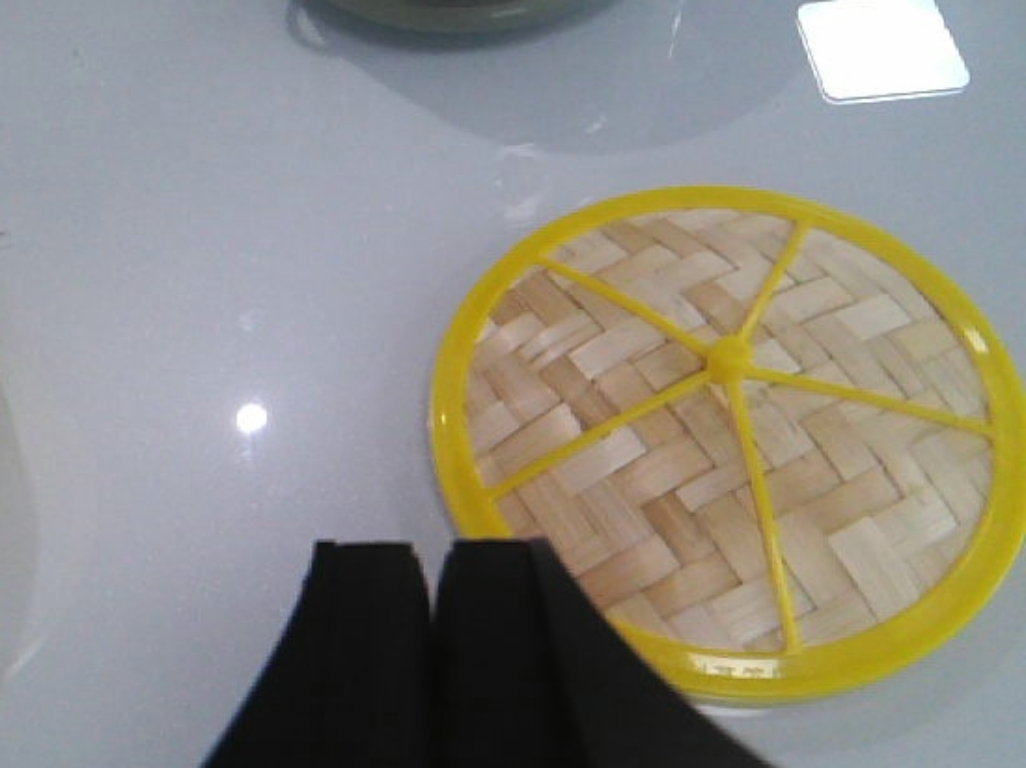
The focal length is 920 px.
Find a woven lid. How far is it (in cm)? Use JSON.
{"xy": [754, 420], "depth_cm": 32.9}
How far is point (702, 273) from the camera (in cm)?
37.0
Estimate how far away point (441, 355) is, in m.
0.379
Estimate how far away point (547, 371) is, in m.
0.356
